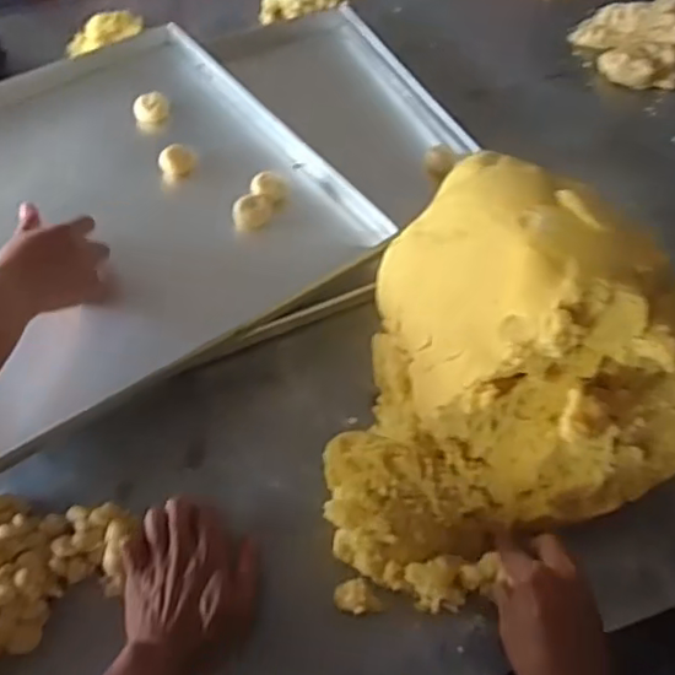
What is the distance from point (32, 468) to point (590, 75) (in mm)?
850

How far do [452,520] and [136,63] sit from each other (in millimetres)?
722

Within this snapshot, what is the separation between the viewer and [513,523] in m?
0.588

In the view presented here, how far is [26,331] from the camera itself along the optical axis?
63.5 centimetres

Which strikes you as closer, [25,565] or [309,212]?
[25,565]

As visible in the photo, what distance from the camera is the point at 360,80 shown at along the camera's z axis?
1.009m

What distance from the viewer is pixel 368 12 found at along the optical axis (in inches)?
44.61

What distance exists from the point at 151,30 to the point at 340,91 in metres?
0.273

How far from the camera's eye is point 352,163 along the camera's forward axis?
3.357 feet

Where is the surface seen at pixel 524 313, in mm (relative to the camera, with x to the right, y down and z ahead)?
(135, -17, 528)

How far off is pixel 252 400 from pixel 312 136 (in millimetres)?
469

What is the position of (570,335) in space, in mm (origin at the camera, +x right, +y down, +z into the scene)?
(167, -1, 525)

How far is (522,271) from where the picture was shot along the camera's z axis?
0.538 m

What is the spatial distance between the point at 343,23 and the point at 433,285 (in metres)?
0.605

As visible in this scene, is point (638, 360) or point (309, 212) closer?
point (638, 360)

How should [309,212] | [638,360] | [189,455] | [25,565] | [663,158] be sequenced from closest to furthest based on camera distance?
[638,360] < [25,565] < [189,455] < [309,212] < [663,158]

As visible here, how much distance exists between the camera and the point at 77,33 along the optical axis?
104.4 centimetres

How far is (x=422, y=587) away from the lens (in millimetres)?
574

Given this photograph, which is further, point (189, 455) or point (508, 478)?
point (189, 455)

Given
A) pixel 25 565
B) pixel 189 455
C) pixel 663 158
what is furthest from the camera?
pixel 663 158

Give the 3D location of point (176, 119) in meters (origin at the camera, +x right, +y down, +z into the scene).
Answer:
(-0.202, -0.272, 0.905)

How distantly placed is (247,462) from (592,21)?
0.833m

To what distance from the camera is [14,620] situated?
0.569m
